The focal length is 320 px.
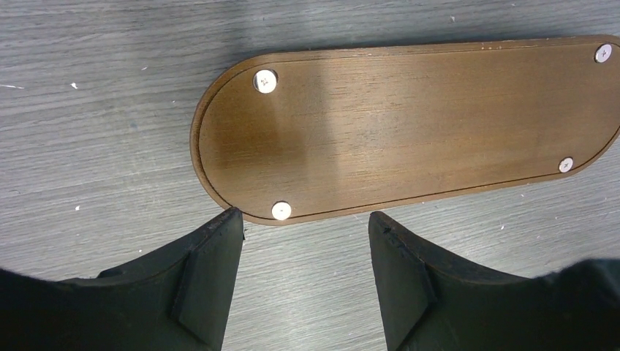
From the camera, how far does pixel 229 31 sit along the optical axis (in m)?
0.17

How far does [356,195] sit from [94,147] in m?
0.16

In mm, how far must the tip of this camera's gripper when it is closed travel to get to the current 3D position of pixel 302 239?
93

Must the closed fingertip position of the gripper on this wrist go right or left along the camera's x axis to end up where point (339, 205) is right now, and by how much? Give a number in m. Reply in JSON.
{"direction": "right", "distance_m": 0.021}

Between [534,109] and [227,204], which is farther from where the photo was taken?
[534,109]

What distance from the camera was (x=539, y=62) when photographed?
0.20 metres

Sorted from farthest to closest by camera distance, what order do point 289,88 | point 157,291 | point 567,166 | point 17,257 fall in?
point 567,166, point 17,257, point 289,88, point 157,291

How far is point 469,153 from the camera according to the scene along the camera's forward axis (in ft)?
0.69

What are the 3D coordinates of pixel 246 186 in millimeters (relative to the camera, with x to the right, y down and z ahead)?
(-36, 5, 182)

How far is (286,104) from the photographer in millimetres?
169

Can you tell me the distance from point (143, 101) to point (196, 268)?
127 mm

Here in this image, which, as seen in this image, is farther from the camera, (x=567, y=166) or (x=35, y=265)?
(x=567, y=166)

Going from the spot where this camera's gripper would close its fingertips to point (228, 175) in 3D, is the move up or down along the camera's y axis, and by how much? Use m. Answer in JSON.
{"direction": "up", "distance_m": 0.019}

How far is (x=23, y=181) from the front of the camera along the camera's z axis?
17.7 centimetres

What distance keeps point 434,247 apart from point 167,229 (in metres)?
0.17

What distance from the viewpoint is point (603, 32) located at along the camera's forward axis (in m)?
0.23

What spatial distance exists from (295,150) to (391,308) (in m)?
0.10

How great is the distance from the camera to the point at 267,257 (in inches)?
9.30

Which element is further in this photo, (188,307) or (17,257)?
(17,257)

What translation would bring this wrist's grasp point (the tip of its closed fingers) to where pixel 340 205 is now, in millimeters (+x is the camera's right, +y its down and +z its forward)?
(22, 0, 52)

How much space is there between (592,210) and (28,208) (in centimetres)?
45.9

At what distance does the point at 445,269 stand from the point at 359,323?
0.787 feet

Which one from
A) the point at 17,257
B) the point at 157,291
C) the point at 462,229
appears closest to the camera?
the point at 157,291

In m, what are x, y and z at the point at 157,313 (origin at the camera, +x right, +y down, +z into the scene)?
(-0.032, 0.029, 0.066)

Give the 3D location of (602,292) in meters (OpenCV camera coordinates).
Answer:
(0.032, 0.013, 0.034)

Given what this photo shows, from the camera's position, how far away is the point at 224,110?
0.16 m

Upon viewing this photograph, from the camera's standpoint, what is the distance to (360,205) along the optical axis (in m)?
0.20
